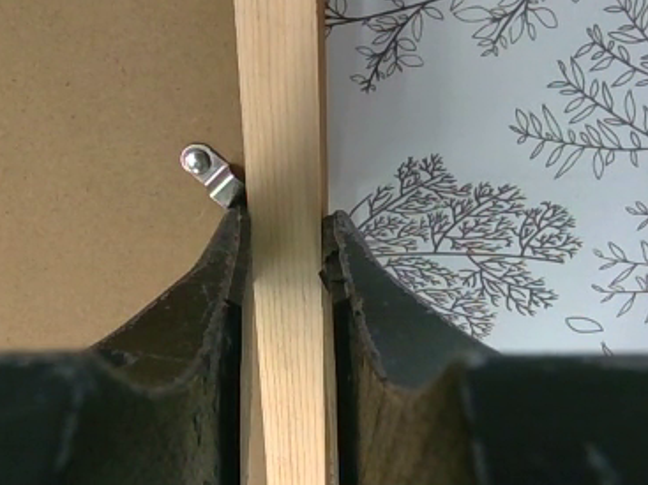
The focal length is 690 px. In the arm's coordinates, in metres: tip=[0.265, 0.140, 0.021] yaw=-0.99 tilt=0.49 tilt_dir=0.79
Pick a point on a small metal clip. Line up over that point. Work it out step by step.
Small metal clip: at (202, 161)
Where the gripper would land: (289, 228)
Error right in the image ~ -0.019 m
Error up in the image ~ 0.013 m
Image right, in the arm's axes = (cos(yaw), sin(yaw)) = (cos(-0.99), sin(-0.99)) = (0.549, -0.836)
Image up, in the arm's axes = (-sin(yaw), cos(yaw)) = (0.836, 0.549)
Move = error right * image right + error up * image up = -0.019 * (0.549, -0.836) + 0.013 * (0.836, 0.549) = (0.000, 0.023) m
Goal = tip + move = (0.265, 0.140) + (0.000, 0.023) = (0.265, 0.163) m
Distance to move = sqrt(0.000**2 + 0.023**2) = 0.023 m
Lined up already (within 0.02 m)? 0.023 >= 0.02, so no
